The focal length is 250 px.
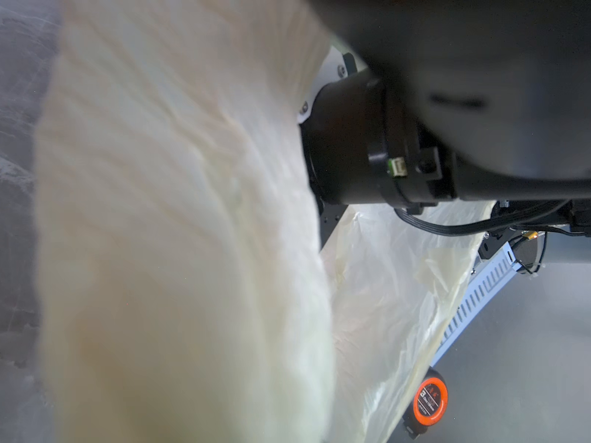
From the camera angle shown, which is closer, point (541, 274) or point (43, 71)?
point (43, 71)

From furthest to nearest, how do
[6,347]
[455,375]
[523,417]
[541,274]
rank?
[541,274] → [523,417] → [455,375] → [6,347]

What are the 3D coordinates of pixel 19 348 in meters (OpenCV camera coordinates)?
(-0.199, 0.086, 0.168)

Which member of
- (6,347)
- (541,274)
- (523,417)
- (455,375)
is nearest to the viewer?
(6,347)

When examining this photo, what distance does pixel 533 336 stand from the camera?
40.9 centimetres

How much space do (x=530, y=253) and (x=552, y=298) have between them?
0.296ft

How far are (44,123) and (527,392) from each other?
0.646 metres

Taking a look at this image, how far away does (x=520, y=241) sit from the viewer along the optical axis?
409mm

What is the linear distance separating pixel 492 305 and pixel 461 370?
0.334ft

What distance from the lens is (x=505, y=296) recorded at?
1.281 ft

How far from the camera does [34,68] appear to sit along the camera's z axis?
18.1cm

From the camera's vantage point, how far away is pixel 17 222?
0.172 m

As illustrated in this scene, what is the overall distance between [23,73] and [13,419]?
23.9 centimetres

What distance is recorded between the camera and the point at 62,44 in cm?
17.7

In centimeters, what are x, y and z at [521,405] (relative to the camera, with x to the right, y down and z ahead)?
(32.3, 24.7, 38.2)

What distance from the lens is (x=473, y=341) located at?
354mm

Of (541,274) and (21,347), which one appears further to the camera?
(541,274)

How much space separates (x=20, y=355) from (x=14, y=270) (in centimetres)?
5.8

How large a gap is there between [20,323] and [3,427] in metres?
0.065

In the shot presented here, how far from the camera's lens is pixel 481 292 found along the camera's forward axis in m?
0.368

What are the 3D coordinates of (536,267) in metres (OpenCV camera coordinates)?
(0.382, 0.067, 0.420)

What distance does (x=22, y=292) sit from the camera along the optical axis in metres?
0.171

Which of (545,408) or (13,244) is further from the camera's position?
(545,408)
